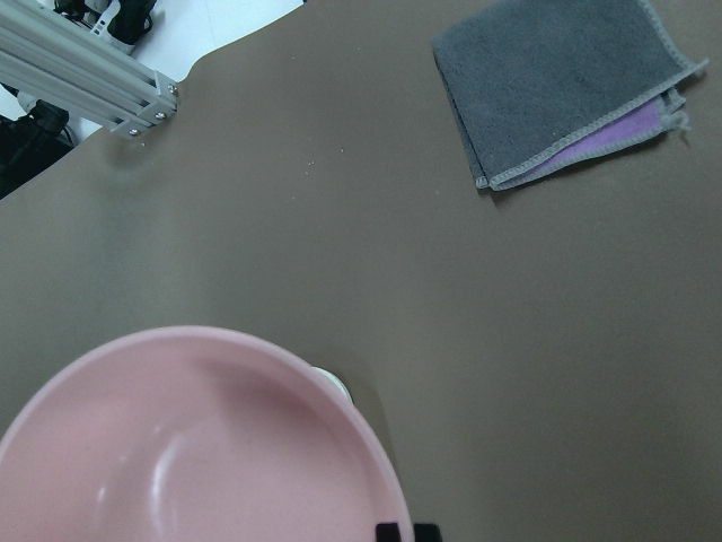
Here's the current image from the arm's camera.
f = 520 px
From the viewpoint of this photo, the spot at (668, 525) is 27.5 centimetres away.
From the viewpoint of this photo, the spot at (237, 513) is 18.8 centimetres away.
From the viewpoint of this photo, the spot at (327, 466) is 18.5 centimetres away.
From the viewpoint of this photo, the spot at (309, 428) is 18.8 centimetres away.
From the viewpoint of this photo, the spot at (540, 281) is 31.9 centimetres away.
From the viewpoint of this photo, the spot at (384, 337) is 36.0 centimetres away.
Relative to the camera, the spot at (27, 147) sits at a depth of 62.0 centimetres.
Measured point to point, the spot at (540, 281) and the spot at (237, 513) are 21.8 centimetres apart.
